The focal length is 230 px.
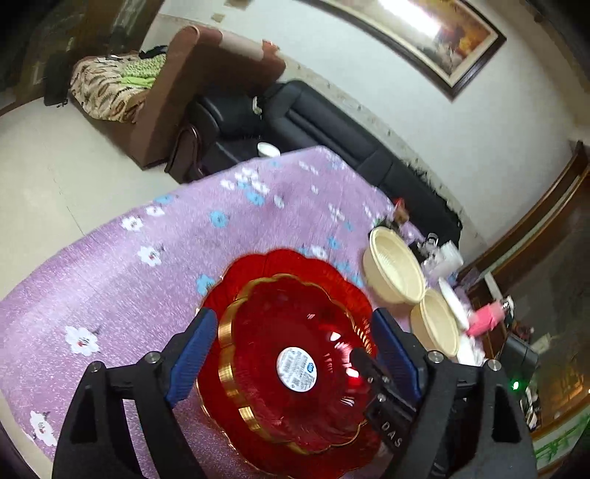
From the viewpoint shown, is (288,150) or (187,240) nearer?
(187,240)

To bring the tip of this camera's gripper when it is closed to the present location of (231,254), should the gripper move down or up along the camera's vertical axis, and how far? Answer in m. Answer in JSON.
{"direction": "up", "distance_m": 0.028}

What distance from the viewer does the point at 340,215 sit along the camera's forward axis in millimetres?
441

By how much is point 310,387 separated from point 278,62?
1.861 metres

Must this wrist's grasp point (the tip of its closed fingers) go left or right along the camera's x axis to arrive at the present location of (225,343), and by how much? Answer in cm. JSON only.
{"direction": "left", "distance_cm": 4.0}

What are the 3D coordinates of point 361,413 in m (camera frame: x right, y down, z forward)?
(0.062, 0.151, 0.160)

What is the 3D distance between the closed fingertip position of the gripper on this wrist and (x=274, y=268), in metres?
0.069

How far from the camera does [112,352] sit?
0.103m

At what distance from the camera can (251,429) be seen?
0.323 feet

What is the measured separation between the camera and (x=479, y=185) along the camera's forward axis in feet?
4.486

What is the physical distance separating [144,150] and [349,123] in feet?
4.385

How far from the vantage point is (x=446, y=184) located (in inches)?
58.60

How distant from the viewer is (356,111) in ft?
4.783

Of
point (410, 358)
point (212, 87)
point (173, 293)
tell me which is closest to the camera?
point (410, 358)

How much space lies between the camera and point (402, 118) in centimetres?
137.3

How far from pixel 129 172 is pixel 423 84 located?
212.8 cm

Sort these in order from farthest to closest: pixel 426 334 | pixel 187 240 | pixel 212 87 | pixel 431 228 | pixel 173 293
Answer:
1. pixel 431 228
2. pixel 212 87
3. pixel 426 334
4. pixel 187 240
5. pixel 173 293

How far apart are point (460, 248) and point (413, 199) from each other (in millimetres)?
808

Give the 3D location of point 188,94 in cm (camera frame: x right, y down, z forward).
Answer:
(-57.4, -82.9, 92.1)

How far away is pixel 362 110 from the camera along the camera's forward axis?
1.440 metres

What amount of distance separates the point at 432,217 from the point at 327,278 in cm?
159.2

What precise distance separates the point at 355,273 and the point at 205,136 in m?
1.131

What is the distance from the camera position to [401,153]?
1507 millimetres

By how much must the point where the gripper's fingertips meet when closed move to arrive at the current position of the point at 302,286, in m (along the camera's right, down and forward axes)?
(0.007, -0.002, 0.059)

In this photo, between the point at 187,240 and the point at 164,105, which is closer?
the point at 187,240

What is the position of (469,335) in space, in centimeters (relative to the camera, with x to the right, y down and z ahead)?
(56.4, 28.1, 52.6)
